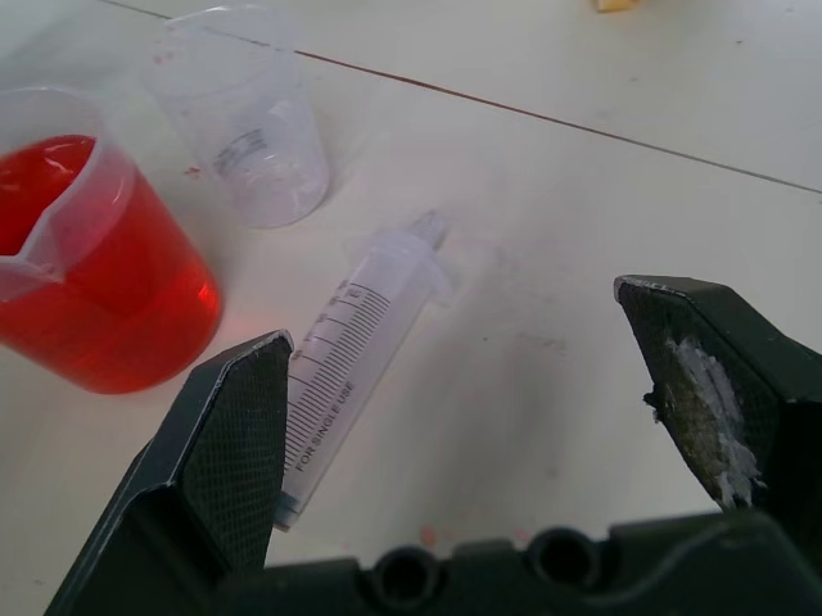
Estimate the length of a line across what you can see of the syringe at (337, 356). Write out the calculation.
Physical size ≈ 3.4 cm
Edge pixels: (306, 335), (377, 384)
Size in the image = sqrt((377 - 306)^2 + (384 - 335)^2) = 86 px
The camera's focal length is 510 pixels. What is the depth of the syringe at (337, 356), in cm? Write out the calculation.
Depth = focal length * physical size / size in the image = 510 * 3.4 / 86 = 20.2 cm
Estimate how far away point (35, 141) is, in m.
0.193
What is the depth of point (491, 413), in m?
0.195
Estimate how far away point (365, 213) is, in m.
0.253
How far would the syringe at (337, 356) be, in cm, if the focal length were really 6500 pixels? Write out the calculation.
Depth = focal length * physical size / size in the image = 6500 * 3.4 / 86 = 257.0 cm
